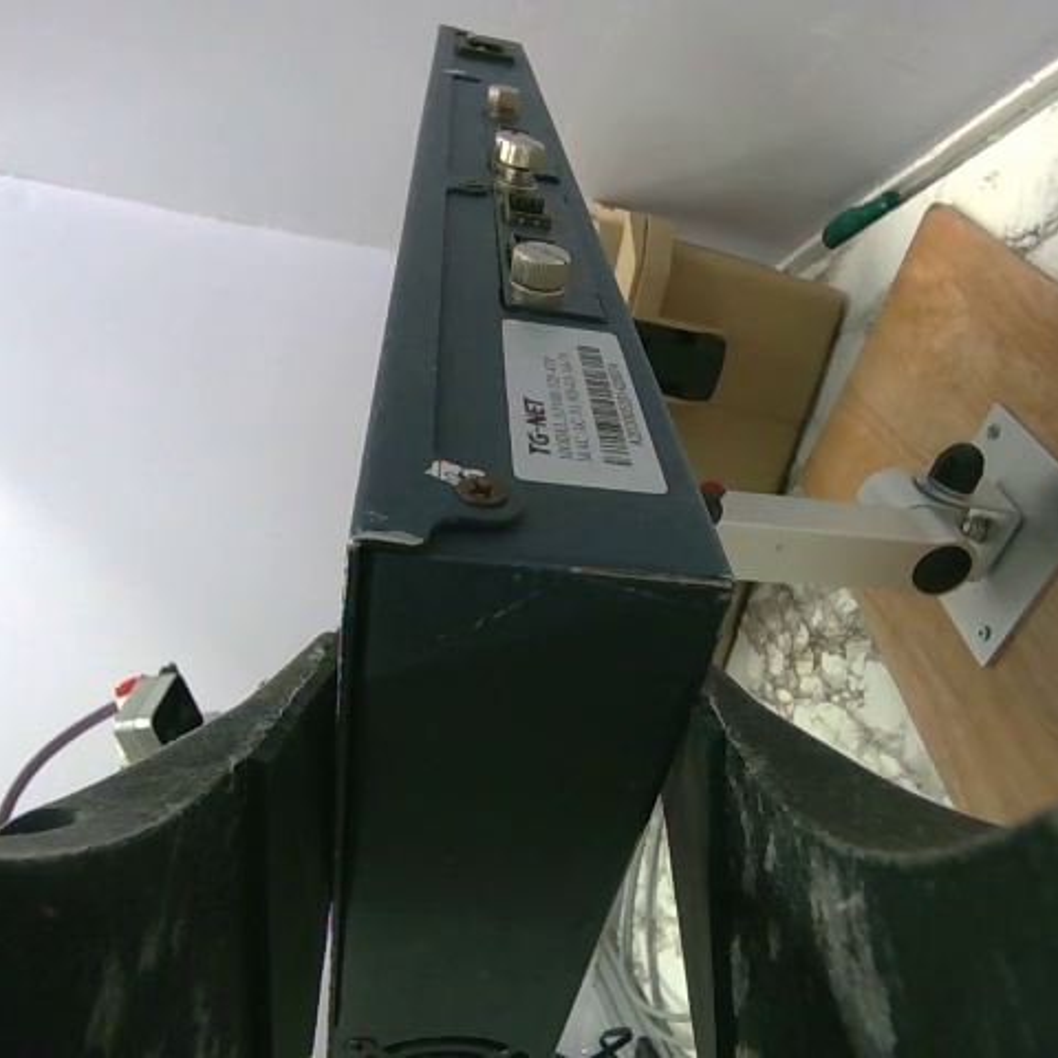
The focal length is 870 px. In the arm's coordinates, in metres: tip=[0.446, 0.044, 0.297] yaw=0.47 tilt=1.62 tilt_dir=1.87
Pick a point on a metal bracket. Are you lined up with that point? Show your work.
Metal bracket: at (990, 607)
Spot straight below the gripper: right of the picture
Error right in the picture ≈ -0.128 m
Error up in the picture ≈ 0.205 m
Picture right, in the arm's axes = (cos(yaw), sin(yaw)) = (cos(0.47), sin(0.47)) = (0.892, 0.453)
Picture up, in the arm's axes = (-sin(yaw), cos(yaw)) = (-0.453, 0.892)
Move = error right × picture right + error up × picture up = -0.128 × (0.892, 0.453) + 0.205 × (-0.453, 0.892) = (-0.207, 0.125) m
Goal = tip + move = (0.446, 0.044) + (-0.207, 0.125) = (0.239, 0.169) m
Length of the move = √((-0.207)² + 0.125²) = 0.242 m
Lined up (within 0.02 m)? 0.242 ≥ 0.02, so no
